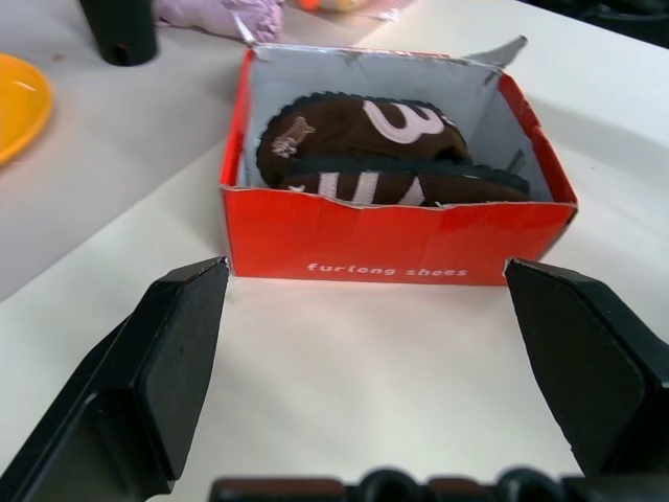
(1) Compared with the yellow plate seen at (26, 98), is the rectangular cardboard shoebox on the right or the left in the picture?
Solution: Right
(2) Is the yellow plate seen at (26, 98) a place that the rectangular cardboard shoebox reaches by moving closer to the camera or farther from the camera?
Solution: Farther
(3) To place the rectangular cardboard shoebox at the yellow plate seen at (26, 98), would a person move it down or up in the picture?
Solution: Up
